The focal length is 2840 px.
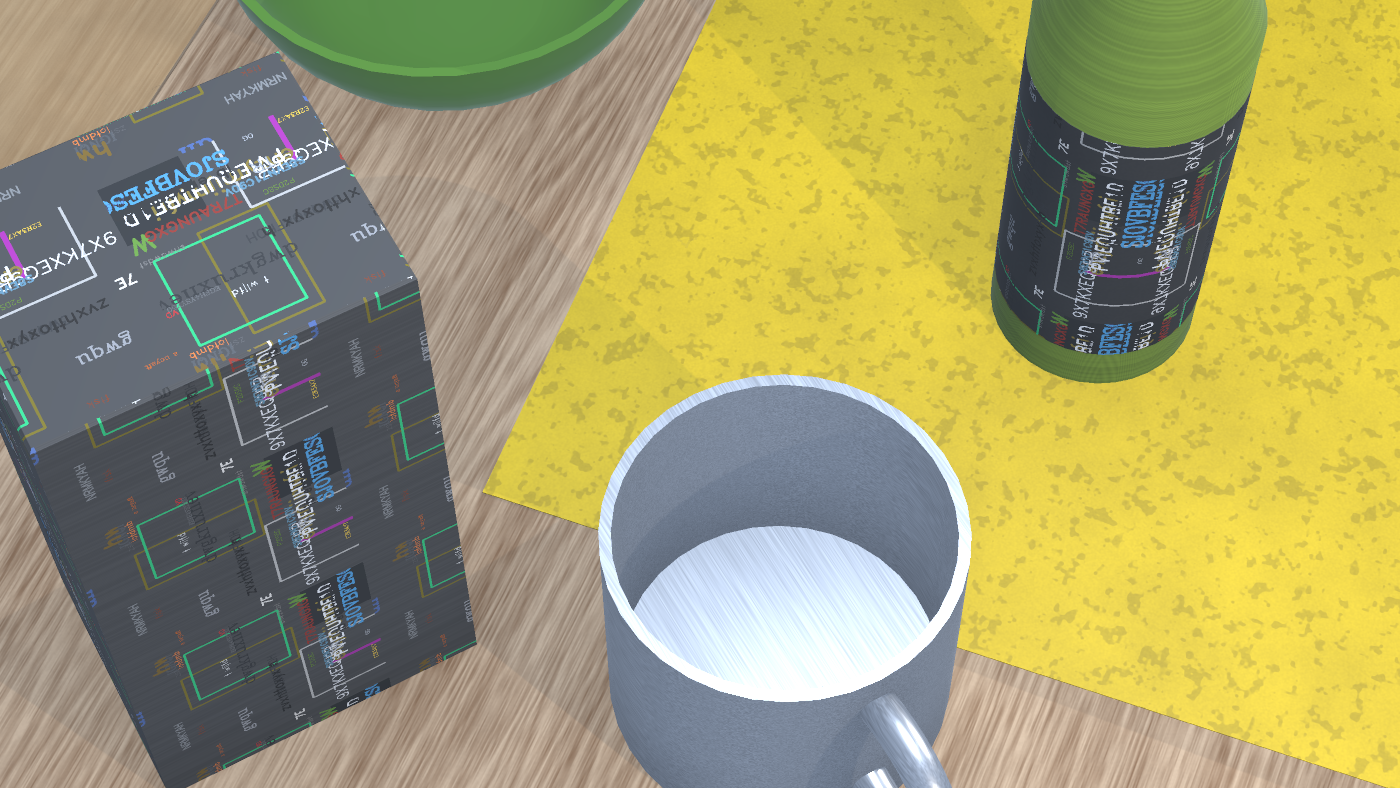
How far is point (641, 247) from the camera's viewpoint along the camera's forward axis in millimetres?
815

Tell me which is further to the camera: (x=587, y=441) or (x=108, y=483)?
(x=587, y=441)

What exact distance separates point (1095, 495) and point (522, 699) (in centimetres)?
16.5

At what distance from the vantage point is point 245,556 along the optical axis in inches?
25.75

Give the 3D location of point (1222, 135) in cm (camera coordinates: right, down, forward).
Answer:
(13.0, -6.4, 70.5)

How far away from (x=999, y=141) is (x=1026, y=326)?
0.076m

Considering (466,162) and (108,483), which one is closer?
(108,483)

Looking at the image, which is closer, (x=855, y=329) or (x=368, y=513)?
(x=368, y=513)

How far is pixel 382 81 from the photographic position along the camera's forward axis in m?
0.789

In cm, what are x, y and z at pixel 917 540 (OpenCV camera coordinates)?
(5.6, 3.8, 72.9)

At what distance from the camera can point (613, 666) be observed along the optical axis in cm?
70.8

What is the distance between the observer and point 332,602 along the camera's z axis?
69.2 cm

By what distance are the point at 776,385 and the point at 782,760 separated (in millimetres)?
92

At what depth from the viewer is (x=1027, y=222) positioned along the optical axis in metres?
0.748

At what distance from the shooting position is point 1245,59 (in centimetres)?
68.5

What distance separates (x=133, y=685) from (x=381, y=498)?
75 millimetres

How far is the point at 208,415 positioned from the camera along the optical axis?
0.602 meters
